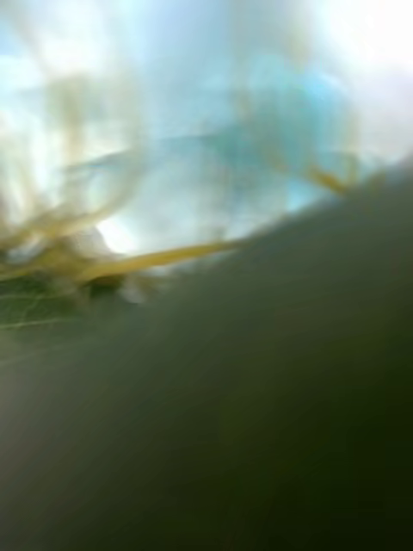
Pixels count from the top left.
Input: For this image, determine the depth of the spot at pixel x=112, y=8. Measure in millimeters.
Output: 103 millimeters
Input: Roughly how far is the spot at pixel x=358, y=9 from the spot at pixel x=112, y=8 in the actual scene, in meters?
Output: 0.080 meters
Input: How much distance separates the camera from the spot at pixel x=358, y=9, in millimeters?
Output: 111 millimeters
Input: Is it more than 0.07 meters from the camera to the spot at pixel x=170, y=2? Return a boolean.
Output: true
